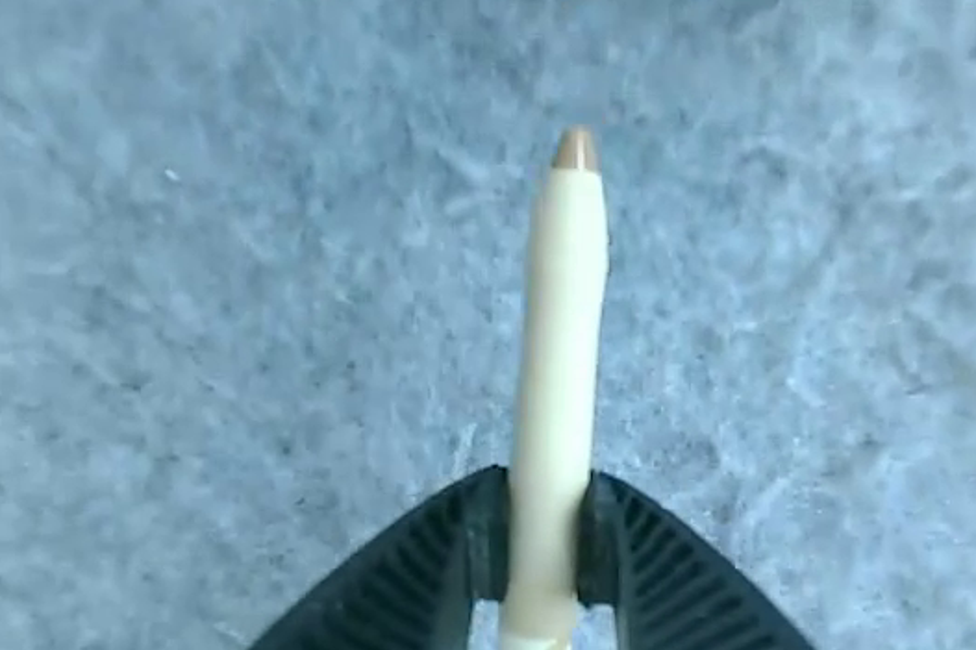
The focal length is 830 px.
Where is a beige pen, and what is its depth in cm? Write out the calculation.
Pixel: (569, 234)
Edges: (513, 449), (589, 455)
Span in pixels = √((589 - 513)² + (455 - 449)²) = 76 px
Actual span ≈ 1.1 cm
Distance from the camera = focal length × actual span / span in pixels = 830 × 1.1 / 76 = 12.0 cm
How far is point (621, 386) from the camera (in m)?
0.159
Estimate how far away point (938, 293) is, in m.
0.160
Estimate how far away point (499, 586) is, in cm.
11.7
